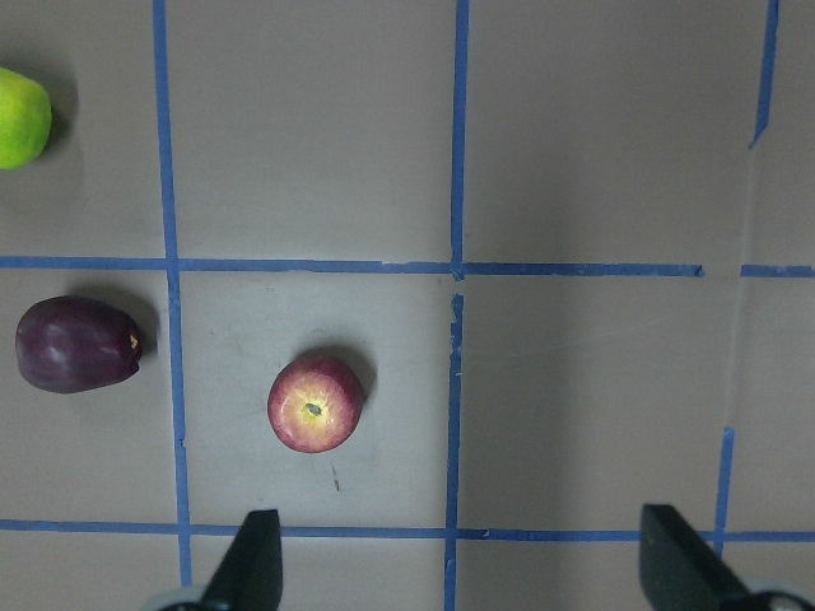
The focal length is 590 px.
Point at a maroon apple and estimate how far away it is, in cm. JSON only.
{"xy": [315, 404], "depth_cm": 45.3}
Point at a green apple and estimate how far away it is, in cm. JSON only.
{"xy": [19, 117], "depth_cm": 42.3}
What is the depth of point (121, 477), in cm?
52.7
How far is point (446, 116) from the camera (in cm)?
47.5
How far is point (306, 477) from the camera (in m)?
0.525
